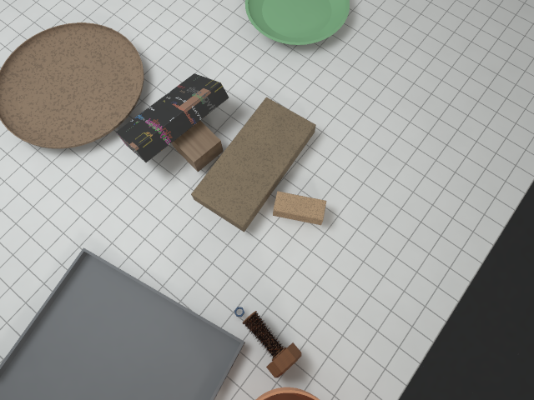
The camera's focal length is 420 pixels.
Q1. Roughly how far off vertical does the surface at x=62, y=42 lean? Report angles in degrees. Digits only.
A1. 72

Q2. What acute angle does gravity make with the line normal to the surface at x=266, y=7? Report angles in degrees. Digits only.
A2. 1

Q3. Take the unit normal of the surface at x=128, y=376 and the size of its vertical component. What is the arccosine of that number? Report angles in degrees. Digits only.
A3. 0

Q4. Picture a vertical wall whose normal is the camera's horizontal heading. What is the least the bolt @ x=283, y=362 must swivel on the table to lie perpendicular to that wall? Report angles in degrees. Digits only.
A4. 39

